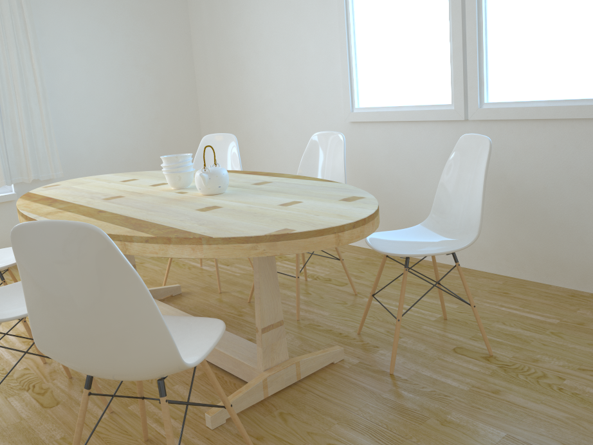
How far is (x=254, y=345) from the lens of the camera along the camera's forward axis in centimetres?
245

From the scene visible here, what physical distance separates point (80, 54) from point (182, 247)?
11.0 feet

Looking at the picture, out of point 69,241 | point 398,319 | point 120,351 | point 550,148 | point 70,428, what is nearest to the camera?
point 69,241

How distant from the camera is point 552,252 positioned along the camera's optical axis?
3065 millimetres

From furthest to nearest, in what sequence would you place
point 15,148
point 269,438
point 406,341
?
1. point 15,148
2. point 406,341
3. point 269,438

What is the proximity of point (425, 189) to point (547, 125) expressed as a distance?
87 cm

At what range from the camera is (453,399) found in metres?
2.10

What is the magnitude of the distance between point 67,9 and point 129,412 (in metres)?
3.42

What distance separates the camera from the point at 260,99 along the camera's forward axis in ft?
15.0

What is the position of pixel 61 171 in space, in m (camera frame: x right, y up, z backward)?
(-1.83, 0.40, -4.40)

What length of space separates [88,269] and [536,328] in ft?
6.81

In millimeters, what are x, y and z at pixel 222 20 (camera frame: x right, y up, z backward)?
(-624, 1712, -4719)

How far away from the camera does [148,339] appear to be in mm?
1366

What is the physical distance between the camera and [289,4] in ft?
13.5

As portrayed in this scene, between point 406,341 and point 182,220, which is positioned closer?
point 182,220

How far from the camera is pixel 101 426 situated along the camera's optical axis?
2107 millimetres

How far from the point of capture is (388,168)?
3756 mm

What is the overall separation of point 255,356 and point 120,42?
3361mm

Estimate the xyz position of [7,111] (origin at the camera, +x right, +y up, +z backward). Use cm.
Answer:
(-211, 81, -409)

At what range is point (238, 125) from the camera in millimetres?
4868

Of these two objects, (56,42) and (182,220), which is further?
(56,42)

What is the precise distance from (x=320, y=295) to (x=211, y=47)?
8.93ft

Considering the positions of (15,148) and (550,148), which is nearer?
(550,148)
